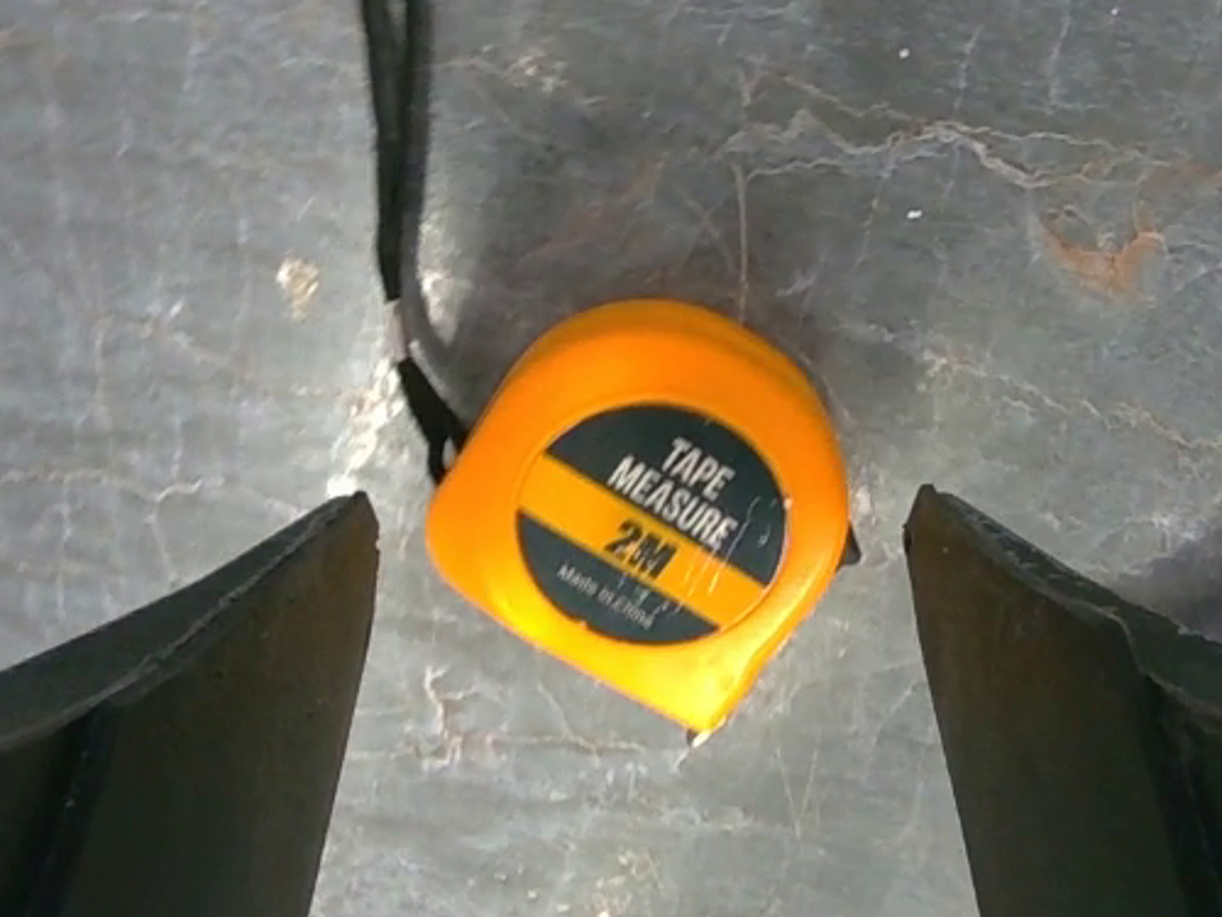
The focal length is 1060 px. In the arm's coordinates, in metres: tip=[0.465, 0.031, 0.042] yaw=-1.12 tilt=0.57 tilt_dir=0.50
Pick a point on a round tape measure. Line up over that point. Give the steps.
Round tape measure: pixel (636, 526)
Spot straight below the gripper: (644, 509)
Gap right in the image ≈ -0.001 m
Gap up in the image ≈ -0.003 m
Image right, in the arm's axes = (cos(yaw), sin(yaw)) = (cos(-1.12), sin(-1.12)) = (0.436, -0.900)
Image up, in the arm's axes = (-sin(yaw), cos(yaw)) = (0.900, 0.436)
Move = gap right * image right + gap up * image up = -0.001 * (0.436, -0.900) + (-0.003) * (0.900, 0.436) = (-0.003, 0.000) m
Target = tip + move = (0.465, 0.031) + (-0.003, 0.000) = (0.462, 0.031) m
Length of the move = sqrt((-0.003)^2 + 0.000^2) = 0.003 m
Already lined up (within 0.02 m)? 0.003 < 0.02, so yes
